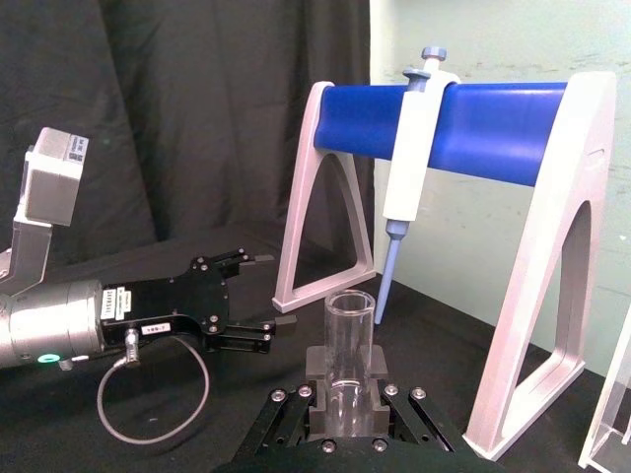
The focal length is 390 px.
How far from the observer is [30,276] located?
0.810 feet

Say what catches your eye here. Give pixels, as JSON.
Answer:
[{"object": "long clear glass test tube", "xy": [350, 339]}]

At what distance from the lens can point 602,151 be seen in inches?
10.09

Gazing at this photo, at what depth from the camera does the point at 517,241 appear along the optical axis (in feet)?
2.339

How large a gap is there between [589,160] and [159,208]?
2.212 ft

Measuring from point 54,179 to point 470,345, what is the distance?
417mm

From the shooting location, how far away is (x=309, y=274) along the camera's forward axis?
24.08 inches

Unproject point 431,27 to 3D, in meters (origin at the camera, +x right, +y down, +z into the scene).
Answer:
(0.217, -0.393, 0.719)

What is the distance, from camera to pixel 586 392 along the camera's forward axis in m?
0.361

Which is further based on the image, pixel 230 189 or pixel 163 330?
pixel 230 189

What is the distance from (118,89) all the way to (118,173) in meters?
0.137

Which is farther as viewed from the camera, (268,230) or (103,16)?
(268,230)

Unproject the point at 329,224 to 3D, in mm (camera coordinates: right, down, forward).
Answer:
(36, -32, 945)

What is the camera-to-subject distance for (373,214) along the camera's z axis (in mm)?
921

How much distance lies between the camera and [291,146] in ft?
2.644

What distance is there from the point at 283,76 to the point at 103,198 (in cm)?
40.1

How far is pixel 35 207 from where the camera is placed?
0.212m

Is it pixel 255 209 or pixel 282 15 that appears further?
pixel 255 209
